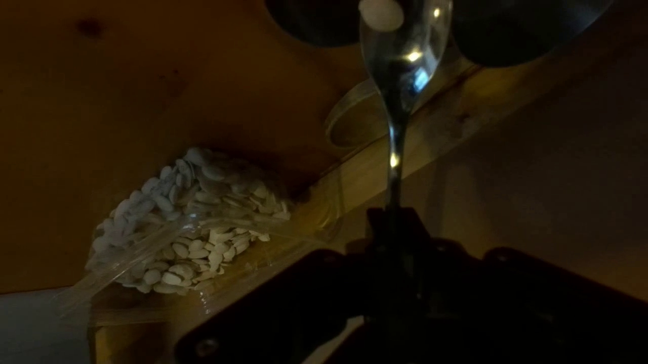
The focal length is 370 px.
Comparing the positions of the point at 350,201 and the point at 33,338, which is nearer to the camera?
the point at 350,201

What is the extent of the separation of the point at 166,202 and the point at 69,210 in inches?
3.41

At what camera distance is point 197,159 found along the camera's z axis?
9.93 inches

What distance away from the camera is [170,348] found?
1.382ft

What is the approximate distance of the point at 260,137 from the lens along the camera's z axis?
265 mm

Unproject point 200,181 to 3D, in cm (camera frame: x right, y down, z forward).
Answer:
(-8.4, -0.2, 24.9)

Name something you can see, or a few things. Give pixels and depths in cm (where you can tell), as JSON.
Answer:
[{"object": "spoon", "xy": [399, 103], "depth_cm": 14.6}, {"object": "handle", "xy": [394, 175]}]

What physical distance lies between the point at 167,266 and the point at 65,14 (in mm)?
224

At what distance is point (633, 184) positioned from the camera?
188 mm

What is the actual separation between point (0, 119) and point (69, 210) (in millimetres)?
104

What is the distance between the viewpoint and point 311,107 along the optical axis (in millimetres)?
252

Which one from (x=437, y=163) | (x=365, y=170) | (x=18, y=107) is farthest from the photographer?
(x=365, y=170)

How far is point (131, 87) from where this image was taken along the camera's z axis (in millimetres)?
196

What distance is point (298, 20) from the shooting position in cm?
16.6

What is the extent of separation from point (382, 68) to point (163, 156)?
0.574 feet

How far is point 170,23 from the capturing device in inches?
6.70

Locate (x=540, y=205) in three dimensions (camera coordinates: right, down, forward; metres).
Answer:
(0.123, 0.012, 0.214)

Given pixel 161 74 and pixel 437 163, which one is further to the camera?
pixel 437 163
